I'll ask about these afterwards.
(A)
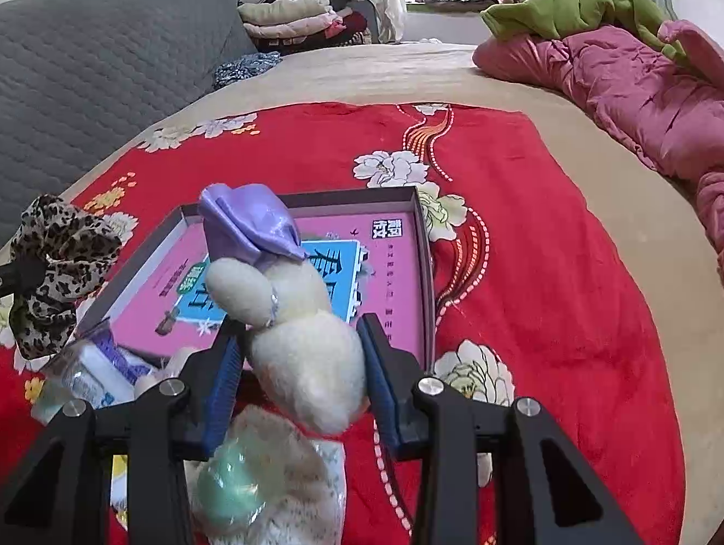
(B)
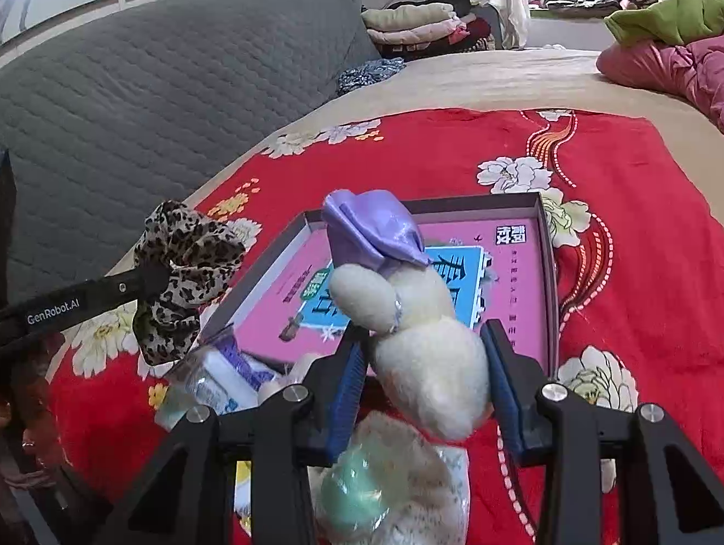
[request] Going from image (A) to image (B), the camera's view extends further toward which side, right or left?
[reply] Left
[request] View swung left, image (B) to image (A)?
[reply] No
